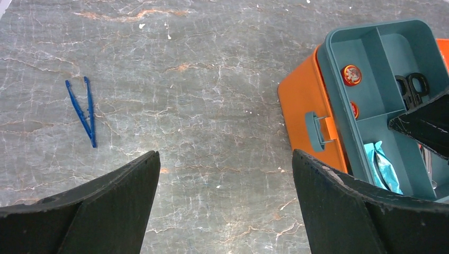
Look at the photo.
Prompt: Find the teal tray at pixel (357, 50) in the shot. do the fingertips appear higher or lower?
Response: Lower

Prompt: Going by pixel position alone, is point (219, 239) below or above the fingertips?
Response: Below

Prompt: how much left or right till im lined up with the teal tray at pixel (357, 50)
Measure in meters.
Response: Right by 0.17 meters

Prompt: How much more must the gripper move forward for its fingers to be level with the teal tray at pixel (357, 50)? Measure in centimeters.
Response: 18 centimeters

